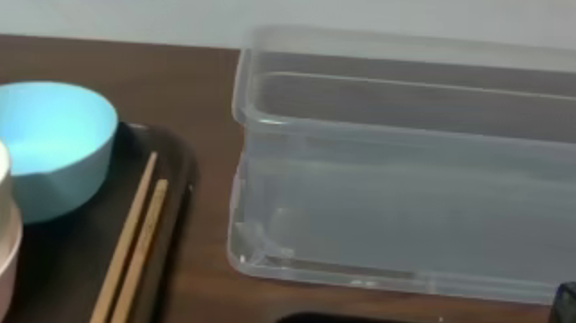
1. So is the blue bowl further from the camera than 610 mm, would you say? Not visible? Then just say 'can't see it'.
No.
2. Does this frame include the chopsticks?
Yes.
3. What distance separates the surface at x=433, y=189 from the camera in mm? A rough figure will do.
325 mm.
4. I want to know how far the surface at x=103, y=171 is from the camera. Report lengths in mm. A rough figure will do.
375 mm.
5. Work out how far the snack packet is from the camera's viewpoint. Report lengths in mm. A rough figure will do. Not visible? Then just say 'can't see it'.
can't see it
